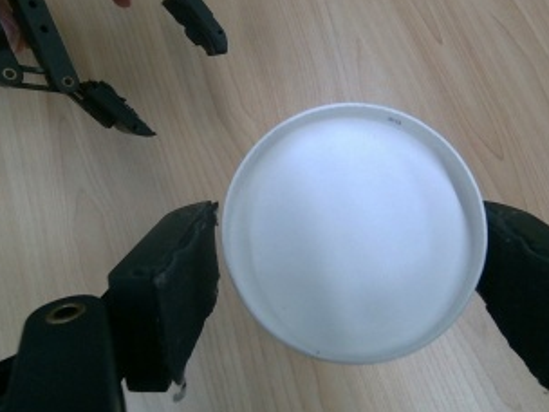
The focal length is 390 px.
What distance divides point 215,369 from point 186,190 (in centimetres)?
12.0

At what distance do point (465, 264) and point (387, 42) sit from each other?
0.835ft

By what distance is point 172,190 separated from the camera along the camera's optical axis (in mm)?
280

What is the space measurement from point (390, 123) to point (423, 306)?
3.9 centimetres

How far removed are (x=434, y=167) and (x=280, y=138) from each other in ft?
0.111

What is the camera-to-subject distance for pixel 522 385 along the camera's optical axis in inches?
9.07

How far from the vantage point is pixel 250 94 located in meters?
0.290

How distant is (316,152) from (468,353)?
21.8 centimetres

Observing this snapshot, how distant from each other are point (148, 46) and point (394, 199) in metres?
0.281

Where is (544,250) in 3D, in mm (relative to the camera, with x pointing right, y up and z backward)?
(50, -8, -68)

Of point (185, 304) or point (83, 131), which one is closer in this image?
point (185, 304)

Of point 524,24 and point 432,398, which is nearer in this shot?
point 432,398

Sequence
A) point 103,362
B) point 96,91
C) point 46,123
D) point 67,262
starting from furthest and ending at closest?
point 46,123
point 67,262
point 96,91
point 103,362

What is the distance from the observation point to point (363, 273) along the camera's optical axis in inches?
3.15

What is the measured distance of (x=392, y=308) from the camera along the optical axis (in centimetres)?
7.8

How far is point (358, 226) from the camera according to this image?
0.082 metres

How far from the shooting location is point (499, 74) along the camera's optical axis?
0.899ft

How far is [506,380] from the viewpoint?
0.232 metres

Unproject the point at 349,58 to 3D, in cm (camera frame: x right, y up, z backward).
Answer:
(5.6, 11.0, -28.9)

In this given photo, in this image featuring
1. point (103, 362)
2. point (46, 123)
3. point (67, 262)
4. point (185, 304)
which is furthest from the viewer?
point (46, 123)

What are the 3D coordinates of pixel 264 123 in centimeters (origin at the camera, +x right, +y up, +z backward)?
(-0.6, 5.9, -28.4)

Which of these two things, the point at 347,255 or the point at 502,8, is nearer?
the point at 347,255

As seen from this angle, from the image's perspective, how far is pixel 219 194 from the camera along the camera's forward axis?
277 millimetres
